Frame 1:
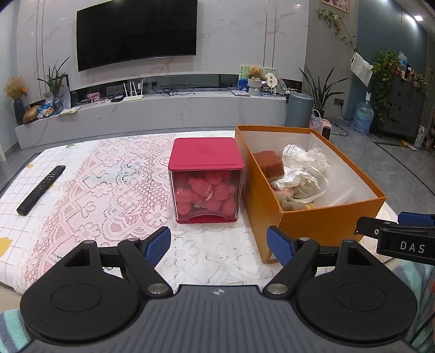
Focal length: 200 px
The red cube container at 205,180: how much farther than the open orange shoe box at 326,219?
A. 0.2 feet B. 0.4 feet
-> A
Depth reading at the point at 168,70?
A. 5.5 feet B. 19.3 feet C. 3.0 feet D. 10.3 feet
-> A
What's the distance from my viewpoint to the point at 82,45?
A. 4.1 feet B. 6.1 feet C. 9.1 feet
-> A
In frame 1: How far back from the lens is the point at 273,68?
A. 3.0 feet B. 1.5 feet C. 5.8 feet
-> C
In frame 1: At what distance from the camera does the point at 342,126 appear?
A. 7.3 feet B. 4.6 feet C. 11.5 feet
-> A
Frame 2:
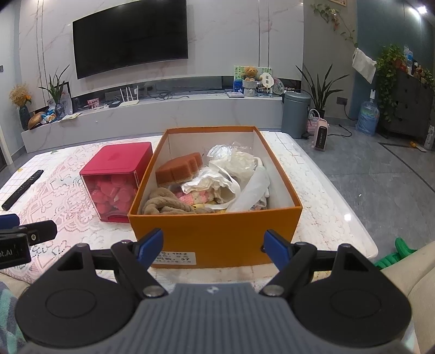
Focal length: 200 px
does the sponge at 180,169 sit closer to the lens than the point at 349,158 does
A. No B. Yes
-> B
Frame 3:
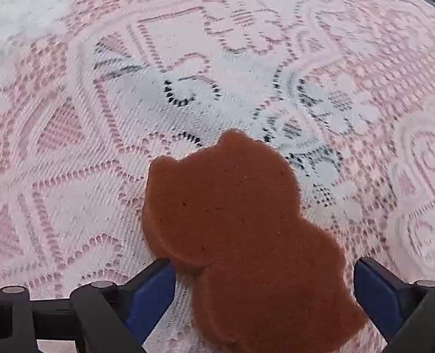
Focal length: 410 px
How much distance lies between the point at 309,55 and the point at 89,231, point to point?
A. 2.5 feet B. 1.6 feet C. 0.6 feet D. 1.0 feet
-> C
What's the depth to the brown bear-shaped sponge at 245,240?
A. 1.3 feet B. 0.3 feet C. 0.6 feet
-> C
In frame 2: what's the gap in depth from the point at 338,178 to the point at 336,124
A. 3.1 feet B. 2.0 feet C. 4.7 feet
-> A
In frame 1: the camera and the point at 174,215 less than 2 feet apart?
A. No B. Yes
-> B
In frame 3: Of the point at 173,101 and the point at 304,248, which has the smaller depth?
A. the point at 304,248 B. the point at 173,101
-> A
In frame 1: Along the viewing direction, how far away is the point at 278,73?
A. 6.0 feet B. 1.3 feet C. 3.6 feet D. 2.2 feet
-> A
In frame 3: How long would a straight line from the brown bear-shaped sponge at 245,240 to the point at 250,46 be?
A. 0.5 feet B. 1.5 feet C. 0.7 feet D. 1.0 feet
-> A
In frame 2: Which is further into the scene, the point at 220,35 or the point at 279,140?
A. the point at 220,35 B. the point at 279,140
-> A
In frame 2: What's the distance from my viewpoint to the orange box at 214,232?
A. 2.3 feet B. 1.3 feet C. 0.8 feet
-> C
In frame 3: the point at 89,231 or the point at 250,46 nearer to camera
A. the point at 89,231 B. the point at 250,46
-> A
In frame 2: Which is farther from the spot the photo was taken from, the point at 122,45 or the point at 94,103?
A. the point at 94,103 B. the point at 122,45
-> A
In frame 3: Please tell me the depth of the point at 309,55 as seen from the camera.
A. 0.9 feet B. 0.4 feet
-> A
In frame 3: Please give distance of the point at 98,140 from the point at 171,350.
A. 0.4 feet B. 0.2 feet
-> A
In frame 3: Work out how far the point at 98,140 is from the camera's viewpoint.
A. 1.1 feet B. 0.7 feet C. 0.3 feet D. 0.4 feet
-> B
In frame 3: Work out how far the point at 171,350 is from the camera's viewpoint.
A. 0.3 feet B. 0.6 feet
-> B
